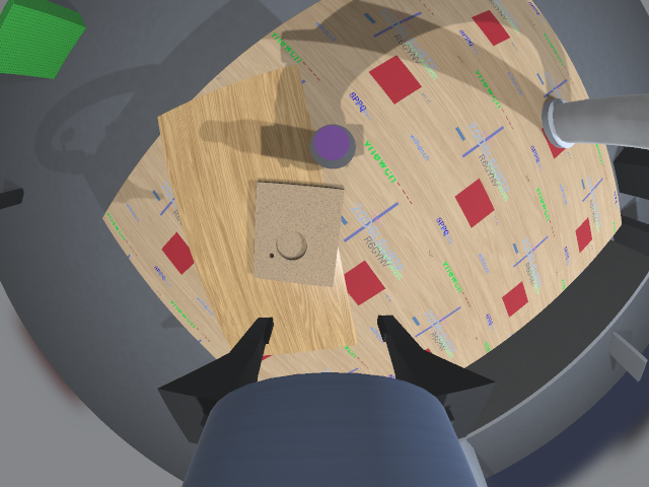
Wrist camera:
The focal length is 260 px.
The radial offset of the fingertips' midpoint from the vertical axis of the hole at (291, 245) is 6.4 centimetres.
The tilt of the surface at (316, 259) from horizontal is 0°.
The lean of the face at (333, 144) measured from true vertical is 90°.
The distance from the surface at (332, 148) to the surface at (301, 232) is 17.8 centimetres.
